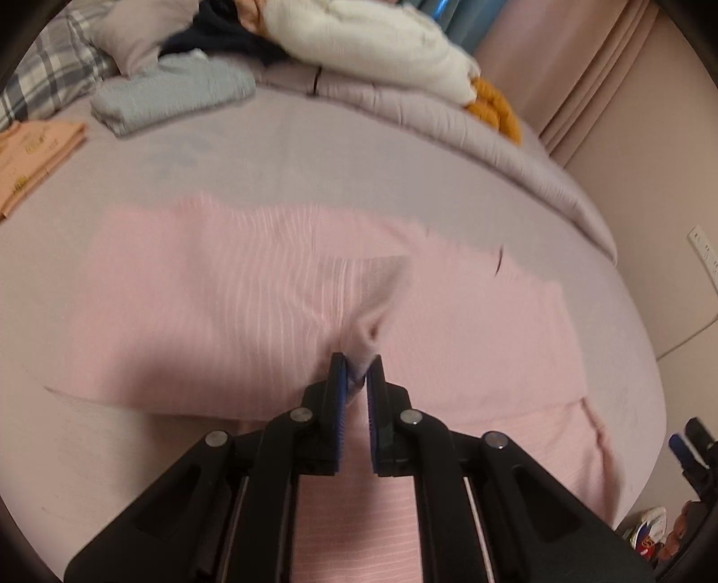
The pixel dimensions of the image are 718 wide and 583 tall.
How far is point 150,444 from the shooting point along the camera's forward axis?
0.09 m

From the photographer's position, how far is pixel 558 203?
21.64 inches

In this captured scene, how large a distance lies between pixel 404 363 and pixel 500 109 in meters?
0.78

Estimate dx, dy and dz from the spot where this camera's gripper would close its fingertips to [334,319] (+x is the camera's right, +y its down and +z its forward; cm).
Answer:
(-1.4, -2.0, 2.7)

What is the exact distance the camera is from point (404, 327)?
0.18 metres

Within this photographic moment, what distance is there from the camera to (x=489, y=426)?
0.521 ft

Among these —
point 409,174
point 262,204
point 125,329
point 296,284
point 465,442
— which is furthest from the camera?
point 409,174

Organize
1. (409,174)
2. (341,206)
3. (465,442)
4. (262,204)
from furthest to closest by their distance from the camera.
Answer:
(409,174) → (341,206) → (262,204) → (465,442)

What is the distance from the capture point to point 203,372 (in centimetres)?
11.4

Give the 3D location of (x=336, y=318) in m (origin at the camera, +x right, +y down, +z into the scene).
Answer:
(-0.013, 0.014, 0.158)

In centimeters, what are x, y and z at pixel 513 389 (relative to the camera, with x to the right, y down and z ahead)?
(12.1, 7.5, 18.4)

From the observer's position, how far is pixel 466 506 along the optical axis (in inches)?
1.63

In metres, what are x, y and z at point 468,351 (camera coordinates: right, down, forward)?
(0.080, 0.042, 0.190)

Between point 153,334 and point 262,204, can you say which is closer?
point 153,334

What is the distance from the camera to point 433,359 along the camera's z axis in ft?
0.57

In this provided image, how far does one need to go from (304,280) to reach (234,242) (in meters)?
0.05

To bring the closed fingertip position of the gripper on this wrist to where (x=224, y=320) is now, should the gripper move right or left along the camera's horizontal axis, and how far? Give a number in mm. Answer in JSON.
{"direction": "left", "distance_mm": 71}

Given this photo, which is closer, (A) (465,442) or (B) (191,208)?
(A) (465,442)

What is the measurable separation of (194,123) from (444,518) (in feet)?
1.25

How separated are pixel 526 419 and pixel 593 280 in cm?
48.0

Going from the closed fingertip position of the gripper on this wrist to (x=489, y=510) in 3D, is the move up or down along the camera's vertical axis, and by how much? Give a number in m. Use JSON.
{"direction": "down", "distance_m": 0.017}

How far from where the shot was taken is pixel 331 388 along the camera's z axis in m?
0.09

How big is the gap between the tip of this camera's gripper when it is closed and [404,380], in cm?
4.1

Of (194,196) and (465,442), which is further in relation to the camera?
(194,196)

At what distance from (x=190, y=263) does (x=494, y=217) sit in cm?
38.3

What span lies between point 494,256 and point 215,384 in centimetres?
28.9

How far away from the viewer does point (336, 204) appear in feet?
0.76
